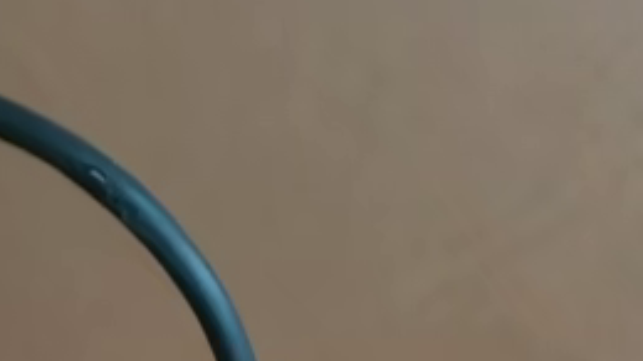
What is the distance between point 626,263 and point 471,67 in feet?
0.390

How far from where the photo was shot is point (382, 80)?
0.285 m

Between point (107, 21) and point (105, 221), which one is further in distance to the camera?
point (105, 221)

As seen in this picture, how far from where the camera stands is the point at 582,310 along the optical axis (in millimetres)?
357

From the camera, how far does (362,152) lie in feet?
0.992

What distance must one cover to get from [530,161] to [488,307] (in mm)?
77

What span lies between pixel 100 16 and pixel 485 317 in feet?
0.677

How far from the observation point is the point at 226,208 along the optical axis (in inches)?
12.41

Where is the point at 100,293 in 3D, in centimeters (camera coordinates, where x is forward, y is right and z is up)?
(34.0, -9.5, -4.8)

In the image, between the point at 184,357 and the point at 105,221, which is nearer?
the point at 105,221

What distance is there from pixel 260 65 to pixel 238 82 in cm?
1.0

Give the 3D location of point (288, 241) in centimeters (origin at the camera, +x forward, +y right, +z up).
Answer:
(32.5, -1.4, -2.4)

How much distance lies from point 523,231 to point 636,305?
7.0 centimetres

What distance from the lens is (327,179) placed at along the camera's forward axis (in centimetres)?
30.9

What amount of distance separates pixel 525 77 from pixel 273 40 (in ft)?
0.293

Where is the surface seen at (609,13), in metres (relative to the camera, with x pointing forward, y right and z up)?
(0.273, 0.095, 0.056)

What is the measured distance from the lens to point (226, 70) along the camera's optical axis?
0.280 metres

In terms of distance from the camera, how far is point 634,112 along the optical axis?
29.7 cm

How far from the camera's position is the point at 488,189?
1.032 ft

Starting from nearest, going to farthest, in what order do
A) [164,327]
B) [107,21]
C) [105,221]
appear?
[107,21] < [105,221] < [164,327]

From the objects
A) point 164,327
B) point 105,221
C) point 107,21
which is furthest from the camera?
point 164,327

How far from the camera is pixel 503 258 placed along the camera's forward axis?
337 millimetres

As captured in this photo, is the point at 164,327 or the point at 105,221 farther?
the point at 164,327
